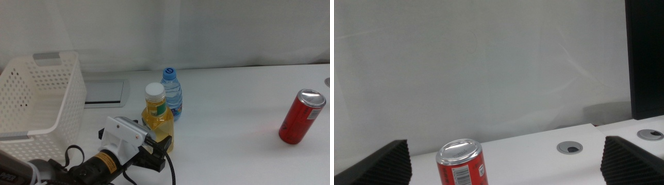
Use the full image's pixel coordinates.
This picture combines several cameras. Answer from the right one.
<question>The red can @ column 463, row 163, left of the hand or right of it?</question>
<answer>left</answer>
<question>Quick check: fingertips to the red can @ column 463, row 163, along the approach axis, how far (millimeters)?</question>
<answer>119</answer>
